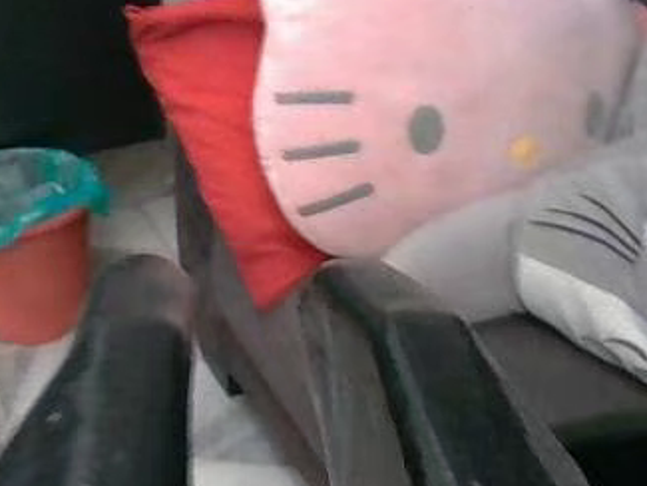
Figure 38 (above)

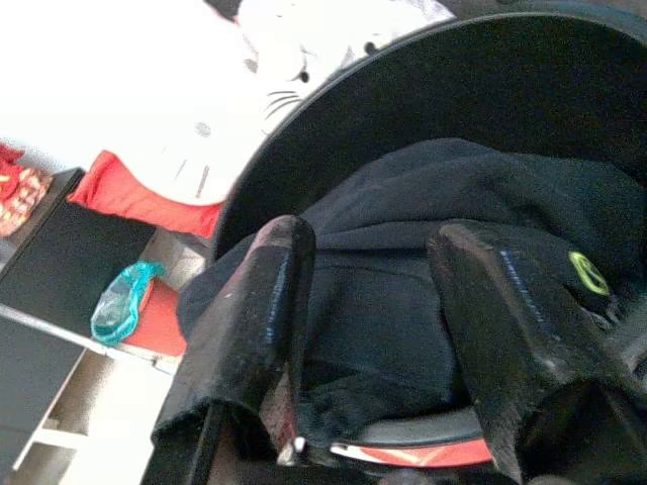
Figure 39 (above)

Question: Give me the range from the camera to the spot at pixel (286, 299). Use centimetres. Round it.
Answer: 7

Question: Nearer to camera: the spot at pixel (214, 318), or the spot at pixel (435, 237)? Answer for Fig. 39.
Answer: spot at pixel (214, 318)

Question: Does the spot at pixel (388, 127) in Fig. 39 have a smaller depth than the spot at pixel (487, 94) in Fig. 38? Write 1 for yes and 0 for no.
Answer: 1

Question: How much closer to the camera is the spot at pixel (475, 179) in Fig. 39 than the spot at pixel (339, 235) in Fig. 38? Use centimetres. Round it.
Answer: 58

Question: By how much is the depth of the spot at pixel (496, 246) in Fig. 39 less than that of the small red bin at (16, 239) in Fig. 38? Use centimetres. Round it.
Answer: 108

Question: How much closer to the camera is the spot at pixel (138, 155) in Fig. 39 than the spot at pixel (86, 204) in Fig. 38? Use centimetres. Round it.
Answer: 41

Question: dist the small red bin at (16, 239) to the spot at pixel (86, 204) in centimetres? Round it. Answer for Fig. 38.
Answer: 12

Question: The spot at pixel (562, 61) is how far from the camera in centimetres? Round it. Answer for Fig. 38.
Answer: 82

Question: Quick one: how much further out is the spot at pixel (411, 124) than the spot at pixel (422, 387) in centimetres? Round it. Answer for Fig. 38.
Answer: 70

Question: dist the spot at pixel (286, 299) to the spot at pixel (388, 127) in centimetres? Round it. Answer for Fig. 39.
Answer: 32

